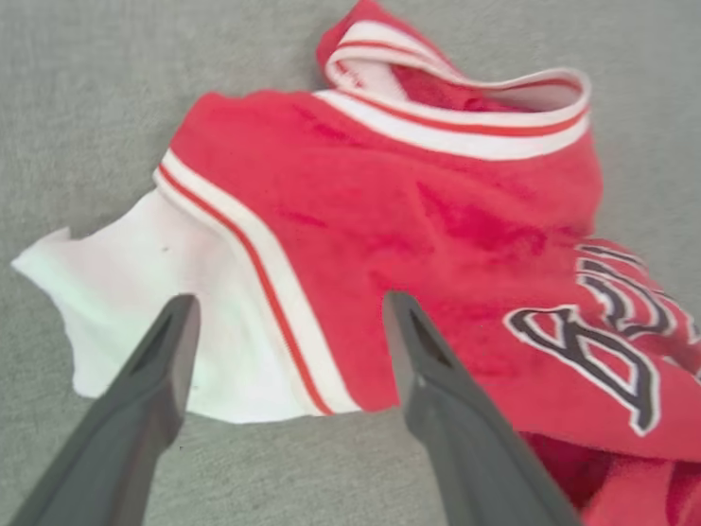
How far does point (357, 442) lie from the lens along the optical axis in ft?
0.692

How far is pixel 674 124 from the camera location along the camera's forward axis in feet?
0.966

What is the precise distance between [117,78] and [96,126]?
27 mm

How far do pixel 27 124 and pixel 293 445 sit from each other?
0.607 feet

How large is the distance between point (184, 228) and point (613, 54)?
27.8 cm

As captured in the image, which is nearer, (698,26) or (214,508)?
(214,508)

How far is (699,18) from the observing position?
32.8 centimetres

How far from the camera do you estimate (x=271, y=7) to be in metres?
0.232

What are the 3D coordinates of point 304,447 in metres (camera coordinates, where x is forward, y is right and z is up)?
(0.204, -0.021, -0.079)

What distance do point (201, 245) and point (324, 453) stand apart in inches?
4.12

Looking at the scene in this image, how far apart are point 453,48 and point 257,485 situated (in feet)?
0.790

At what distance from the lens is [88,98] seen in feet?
0.650

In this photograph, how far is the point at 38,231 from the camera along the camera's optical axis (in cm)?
18.4

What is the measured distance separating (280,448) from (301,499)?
0.075ft

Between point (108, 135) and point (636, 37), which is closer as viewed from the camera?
point (108, 135)

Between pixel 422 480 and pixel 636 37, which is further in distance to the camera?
pixel 636 37

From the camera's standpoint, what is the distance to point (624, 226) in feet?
0.885

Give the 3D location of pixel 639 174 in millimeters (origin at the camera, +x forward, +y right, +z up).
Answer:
(279, 164, 51)

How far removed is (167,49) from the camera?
0.212 meters

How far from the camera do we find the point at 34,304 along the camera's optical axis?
18.0cm

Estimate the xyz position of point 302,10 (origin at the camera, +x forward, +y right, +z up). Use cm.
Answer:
(23.6, -2.6, 13.4)
